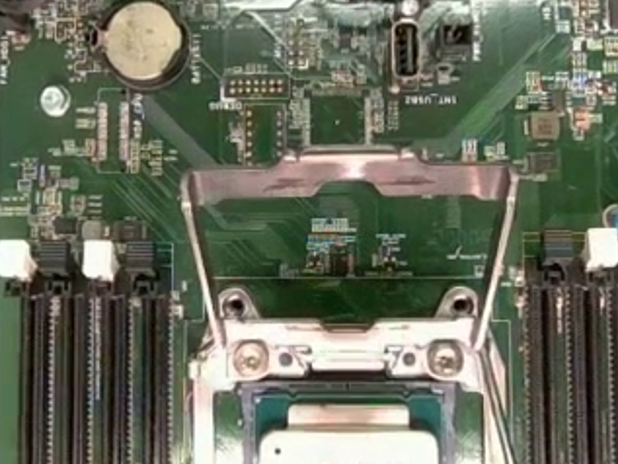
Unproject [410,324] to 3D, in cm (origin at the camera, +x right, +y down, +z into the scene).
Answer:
(2.3, 2.1, 18.1)

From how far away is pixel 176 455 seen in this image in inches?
7.61

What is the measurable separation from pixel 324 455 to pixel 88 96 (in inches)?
4.19

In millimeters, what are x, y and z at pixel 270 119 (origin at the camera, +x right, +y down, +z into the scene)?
(-10, -28, 194)

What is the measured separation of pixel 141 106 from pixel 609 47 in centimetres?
11.9

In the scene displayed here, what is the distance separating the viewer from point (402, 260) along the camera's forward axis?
0.19 meters

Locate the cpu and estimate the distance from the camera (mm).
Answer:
[351,443], 184 mm

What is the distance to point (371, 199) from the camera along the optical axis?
0.19 metres

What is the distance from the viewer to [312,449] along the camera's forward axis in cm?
18.5

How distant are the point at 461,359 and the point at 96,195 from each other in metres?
0.10

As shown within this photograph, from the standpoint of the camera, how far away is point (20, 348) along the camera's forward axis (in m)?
0.19

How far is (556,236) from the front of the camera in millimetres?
174

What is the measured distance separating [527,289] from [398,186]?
0.06 meters

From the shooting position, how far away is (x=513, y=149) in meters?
0.19

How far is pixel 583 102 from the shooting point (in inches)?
7.51
